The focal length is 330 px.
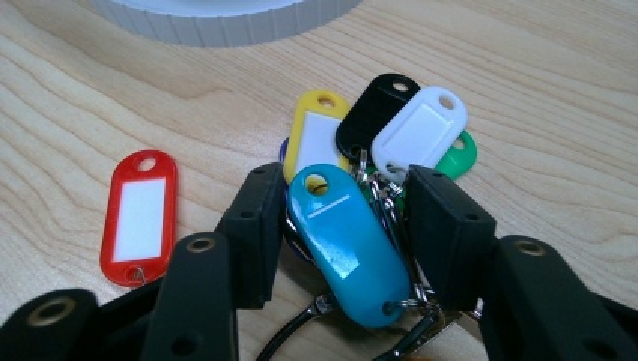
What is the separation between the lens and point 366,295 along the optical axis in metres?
0.086

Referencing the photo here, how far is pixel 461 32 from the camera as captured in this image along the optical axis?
5.72 inches

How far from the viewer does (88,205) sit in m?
0.112

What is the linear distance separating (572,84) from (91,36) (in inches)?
8.13

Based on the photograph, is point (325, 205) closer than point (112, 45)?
Yes

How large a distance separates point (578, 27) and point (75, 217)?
220 mm

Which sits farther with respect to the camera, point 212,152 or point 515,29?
point 515,29

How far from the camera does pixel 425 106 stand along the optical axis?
4.49 inches

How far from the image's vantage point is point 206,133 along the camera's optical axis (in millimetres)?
124

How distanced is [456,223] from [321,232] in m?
0.037

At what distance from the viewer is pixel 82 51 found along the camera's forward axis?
139 mm

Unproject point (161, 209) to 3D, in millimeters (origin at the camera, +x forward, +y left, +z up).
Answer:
(107, 51, -10)

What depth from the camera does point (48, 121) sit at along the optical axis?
12.5 centimetres

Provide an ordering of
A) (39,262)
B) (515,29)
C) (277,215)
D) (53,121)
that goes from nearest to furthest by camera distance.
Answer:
(277,215) → (39,262) → (53,121) → (515,29)

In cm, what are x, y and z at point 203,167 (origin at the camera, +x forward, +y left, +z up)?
(11.8, 4.1, 0.5)

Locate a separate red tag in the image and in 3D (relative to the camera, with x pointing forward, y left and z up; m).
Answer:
(140, 215), at (0.105, 0.058, -0.012)

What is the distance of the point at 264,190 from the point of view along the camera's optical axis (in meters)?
0.079

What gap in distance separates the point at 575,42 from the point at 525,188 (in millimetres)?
80
